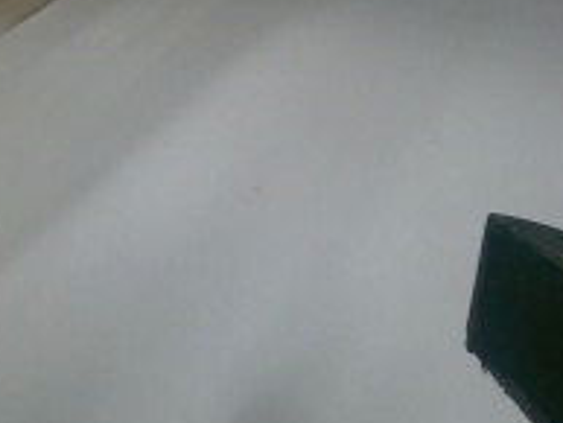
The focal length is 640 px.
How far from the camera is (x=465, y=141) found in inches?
10.01

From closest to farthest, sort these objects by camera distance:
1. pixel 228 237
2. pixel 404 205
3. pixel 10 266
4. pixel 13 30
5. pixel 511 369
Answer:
pixel 511 369
pixel 10 266
pixel 228 237
pixel 404 205
pixel 13 30

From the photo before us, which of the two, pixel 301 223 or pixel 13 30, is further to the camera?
pixel 13 30

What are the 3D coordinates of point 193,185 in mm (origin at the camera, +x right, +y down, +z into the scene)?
(-31, -9, 220)

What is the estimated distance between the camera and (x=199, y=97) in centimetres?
24.8

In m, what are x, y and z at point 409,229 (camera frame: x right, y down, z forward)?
(0.042, 0.006, 0.223)

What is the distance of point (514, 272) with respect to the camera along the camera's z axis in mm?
95

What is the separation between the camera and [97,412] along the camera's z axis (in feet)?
0.544

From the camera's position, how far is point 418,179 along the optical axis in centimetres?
23.8

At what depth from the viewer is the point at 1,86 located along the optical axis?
0.776ft

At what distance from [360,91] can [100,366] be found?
152 millimetres

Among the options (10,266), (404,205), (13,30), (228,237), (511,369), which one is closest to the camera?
(511,369)

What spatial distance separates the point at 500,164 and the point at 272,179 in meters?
0.085

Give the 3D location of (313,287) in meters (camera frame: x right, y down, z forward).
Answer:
(0.009, 0.024, 0.202)

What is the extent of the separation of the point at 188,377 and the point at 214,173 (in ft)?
0.254

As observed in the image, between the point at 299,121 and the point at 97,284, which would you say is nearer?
the point at 97,284

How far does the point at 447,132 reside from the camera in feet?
0.840

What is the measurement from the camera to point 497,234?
98mm

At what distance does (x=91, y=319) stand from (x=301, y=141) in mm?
104

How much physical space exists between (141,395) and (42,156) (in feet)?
0.318

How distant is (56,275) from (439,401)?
0.117m

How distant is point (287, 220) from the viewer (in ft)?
0.712

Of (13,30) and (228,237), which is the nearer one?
(228,237)
